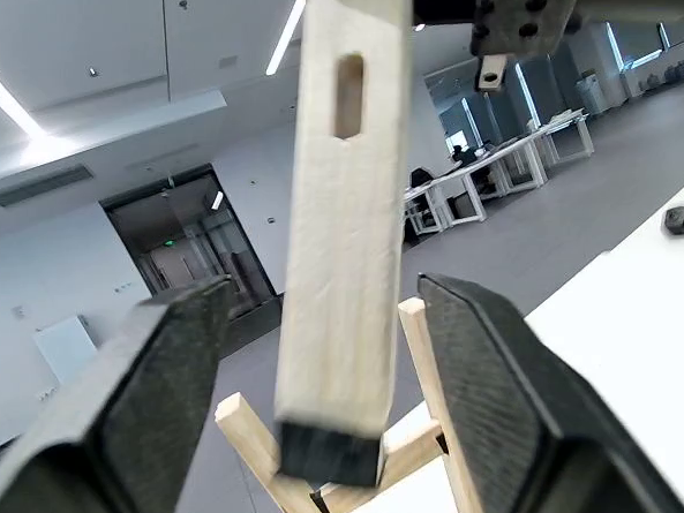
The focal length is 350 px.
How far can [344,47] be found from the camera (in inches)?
3.78

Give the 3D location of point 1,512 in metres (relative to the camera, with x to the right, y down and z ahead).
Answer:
(-0.044, 0.033, 0.043)

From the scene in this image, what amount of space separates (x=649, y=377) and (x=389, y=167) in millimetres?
445

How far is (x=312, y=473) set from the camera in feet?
0.269

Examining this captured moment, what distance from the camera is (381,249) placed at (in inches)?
3.43

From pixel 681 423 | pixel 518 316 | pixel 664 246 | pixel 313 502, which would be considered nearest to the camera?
pixel 518 316

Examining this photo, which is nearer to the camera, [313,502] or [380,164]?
[380,164]

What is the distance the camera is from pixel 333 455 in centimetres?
8.2

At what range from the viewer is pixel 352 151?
9.2cm

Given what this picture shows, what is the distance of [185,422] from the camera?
2.88 inches

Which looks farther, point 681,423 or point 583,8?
point 681,423

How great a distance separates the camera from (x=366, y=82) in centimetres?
9.4

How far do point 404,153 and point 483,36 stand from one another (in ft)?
0.244

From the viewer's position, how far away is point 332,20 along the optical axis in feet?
0.318

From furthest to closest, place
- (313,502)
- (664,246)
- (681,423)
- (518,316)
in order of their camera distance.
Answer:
(664,246) → (681,423) → (313,502) → (518,316)

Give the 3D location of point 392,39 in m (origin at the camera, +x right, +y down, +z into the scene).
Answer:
(0.013, -0.056, 0.094)

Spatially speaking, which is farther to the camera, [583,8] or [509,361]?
[583,8]

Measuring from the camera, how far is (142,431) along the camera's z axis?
0.201 ft

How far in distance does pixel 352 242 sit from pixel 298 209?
0.054ft

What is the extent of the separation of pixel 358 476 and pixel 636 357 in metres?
0.462

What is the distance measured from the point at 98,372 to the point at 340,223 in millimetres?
58

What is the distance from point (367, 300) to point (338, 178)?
3.2 cm

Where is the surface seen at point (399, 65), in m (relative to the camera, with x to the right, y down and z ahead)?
(0.015, -0.049, 0.093)
